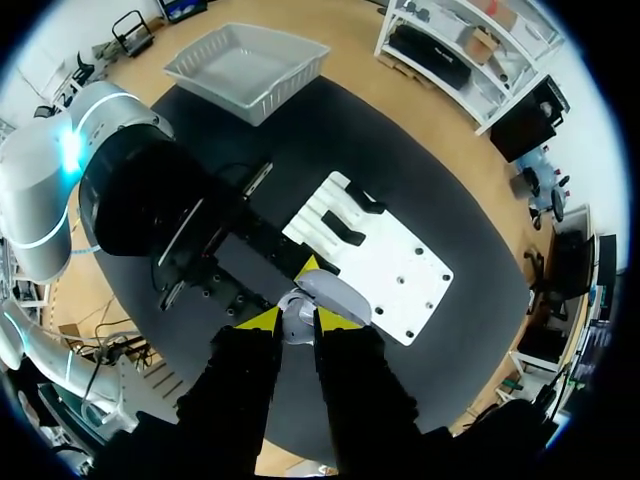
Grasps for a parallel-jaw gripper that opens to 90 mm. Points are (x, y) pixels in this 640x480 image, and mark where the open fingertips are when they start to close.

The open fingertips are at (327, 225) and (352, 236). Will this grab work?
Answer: No

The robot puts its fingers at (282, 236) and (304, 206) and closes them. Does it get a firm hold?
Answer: No

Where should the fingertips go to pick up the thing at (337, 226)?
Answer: [[332, 241], [348, 219]]

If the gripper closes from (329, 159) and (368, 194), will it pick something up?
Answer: No

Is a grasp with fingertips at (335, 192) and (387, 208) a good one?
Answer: Yes

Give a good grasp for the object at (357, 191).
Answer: [[354, 211], [368, 192]]

